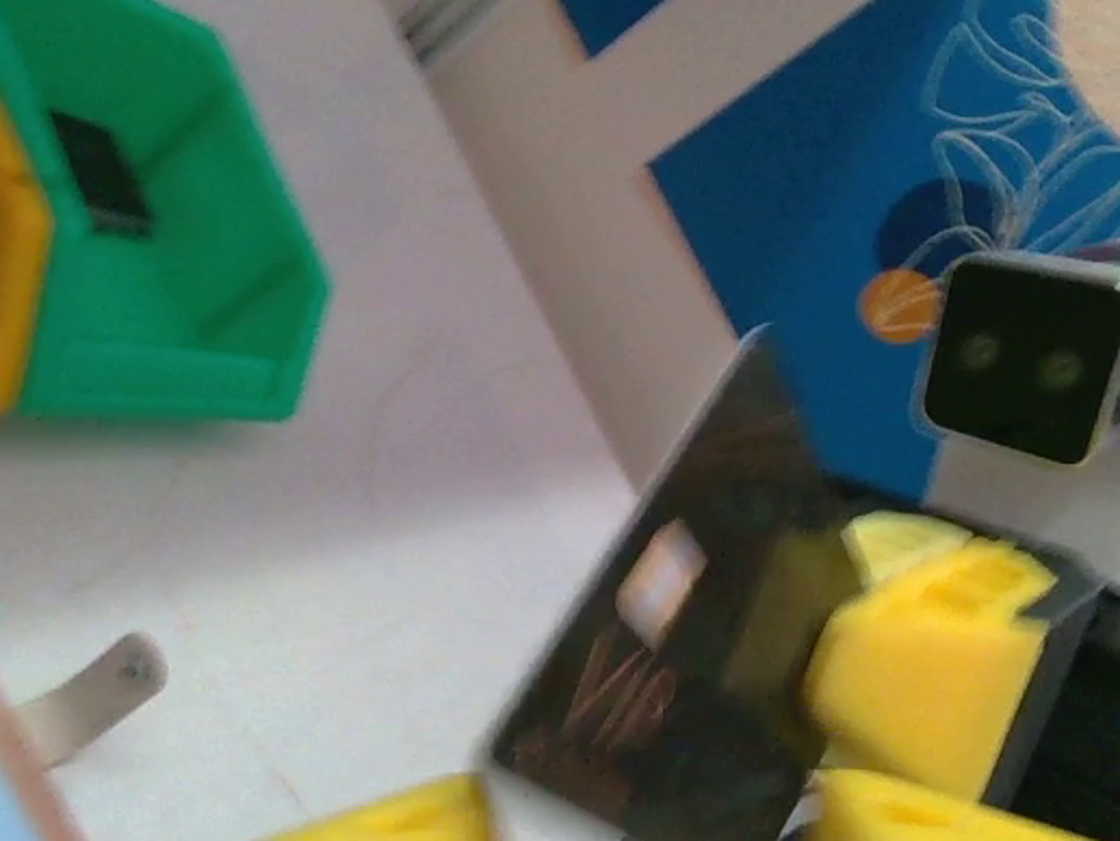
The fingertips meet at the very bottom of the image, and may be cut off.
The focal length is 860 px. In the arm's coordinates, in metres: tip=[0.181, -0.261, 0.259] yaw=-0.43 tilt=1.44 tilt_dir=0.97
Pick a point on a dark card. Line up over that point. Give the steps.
Dark card: pixel (663, 631)
Spot straight below the gripper: (615, 831)
Offset right in the picture: about -0.010 m, ignoring height (the point only appears right of the landing spot because of the viewpoint)
Offset up in the picture: about 0.015 m
Picture right, in the arm's axes = (cos(yaw), sin(yaw)) = (cos(-0.43), sin(-0.43)) = (0.909, -0.417)
Picture up, in the arm's axes = (-sin(yaw), cos(yaw)) = (0.417, 0.909)
Move = offset right * picture right + offset up * picture up = -0.010 * (0.909, -0.417) + 0.015 * (0.417, 0.909) = (-0.003, 0.018) m
Target = tip + move = (0.181, -0.261) + (-0.003, 0.018) = (0.178, -0.243) m
Length of the move = sqrt((-0.003)^2 + 0.018^2) = 0.018 m
Lined up before moving (within 0.02 m)? 0.018 < 0.02, so yes
